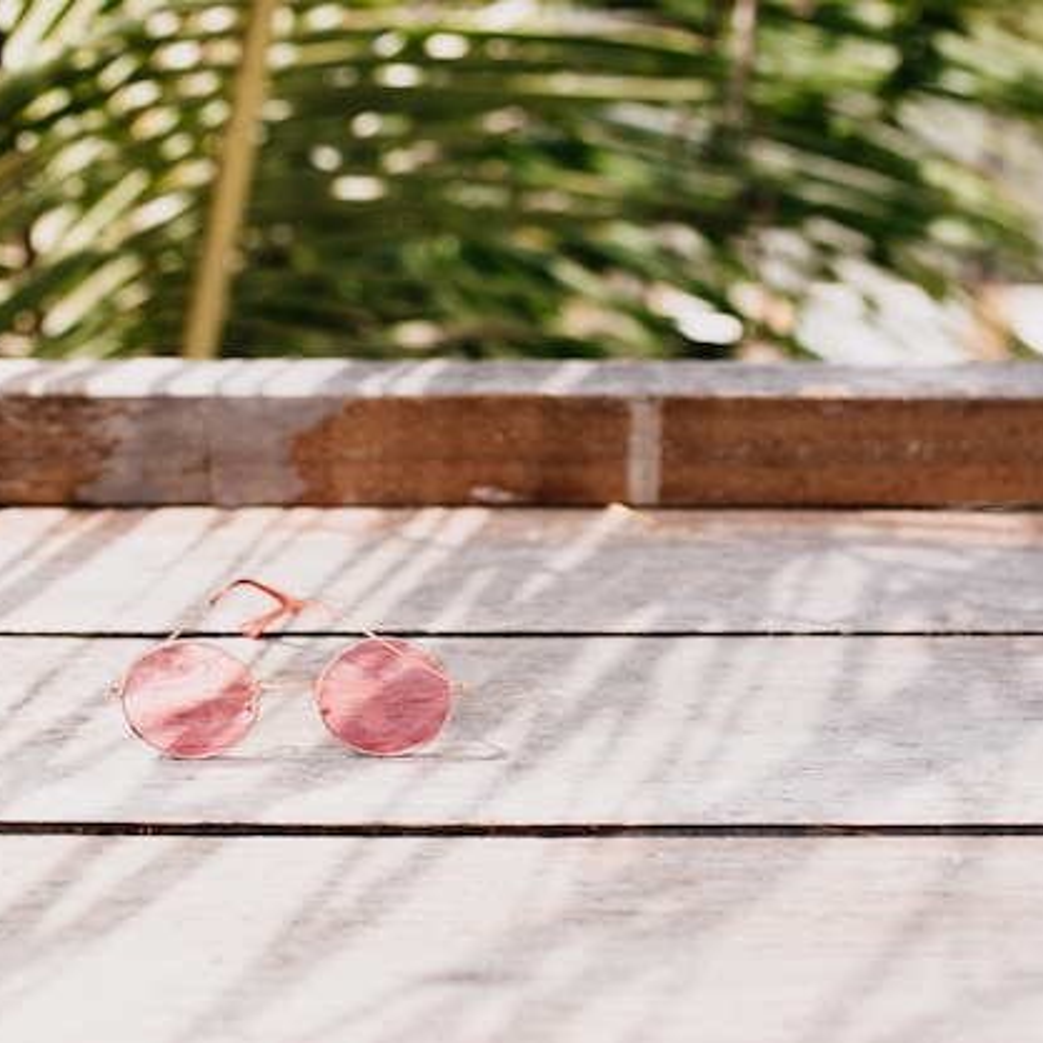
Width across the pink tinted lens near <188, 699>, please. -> 2.1 in.
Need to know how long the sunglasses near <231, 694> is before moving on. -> 5.5 in.
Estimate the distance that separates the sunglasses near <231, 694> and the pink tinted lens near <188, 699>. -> 1.1 in.
